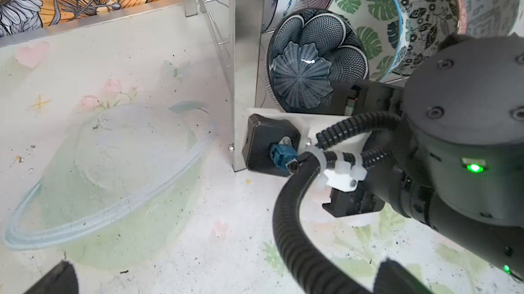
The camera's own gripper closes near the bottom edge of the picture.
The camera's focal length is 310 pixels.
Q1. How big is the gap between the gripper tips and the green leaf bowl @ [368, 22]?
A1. ~0.384 m

